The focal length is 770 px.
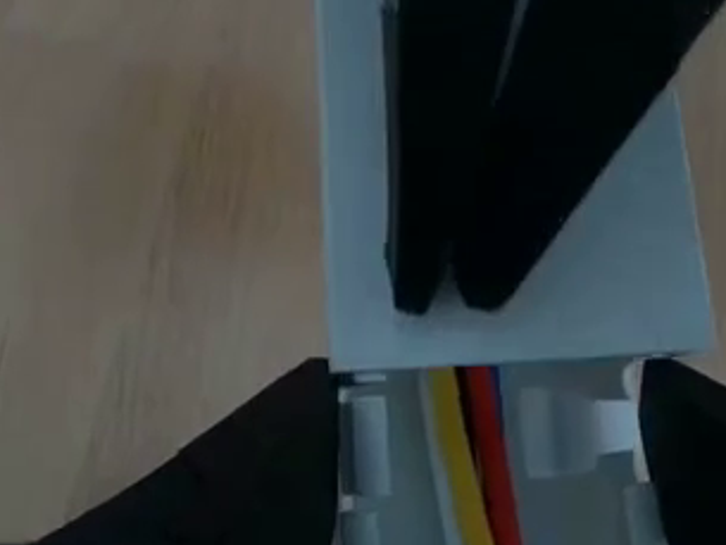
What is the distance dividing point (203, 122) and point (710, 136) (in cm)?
10.5

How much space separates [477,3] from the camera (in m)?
0.07

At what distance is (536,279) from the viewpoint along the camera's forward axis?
0.315ft

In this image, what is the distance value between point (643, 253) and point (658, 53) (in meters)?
0.03

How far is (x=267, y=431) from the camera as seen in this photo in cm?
8.0

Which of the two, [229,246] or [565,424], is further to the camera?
[229,246]

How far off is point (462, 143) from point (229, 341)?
80 mm

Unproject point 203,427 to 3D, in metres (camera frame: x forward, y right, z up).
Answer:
(0.143, -0.029, -0.028)

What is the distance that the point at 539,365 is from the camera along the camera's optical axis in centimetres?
10.1

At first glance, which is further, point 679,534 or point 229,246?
point 229,246

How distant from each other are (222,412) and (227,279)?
0.082 ft

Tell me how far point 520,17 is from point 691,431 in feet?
0.16

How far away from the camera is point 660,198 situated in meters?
0.10

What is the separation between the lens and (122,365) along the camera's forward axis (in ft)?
0.48

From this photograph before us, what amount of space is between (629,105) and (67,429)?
0.371ft

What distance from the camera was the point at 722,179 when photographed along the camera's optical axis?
156 millimetres

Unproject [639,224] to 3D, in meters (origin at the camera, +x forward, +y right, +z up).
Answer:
(0.097, 0.035, 0.006)

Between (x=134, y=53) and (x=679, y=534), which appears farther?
(x=134, y=53)

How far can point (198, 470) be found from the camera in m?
0.07

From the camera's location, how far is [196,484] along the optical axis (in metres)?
0.07

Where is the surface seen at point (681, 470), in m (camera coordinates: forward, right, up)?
(0.088, 0.037, -0.023)
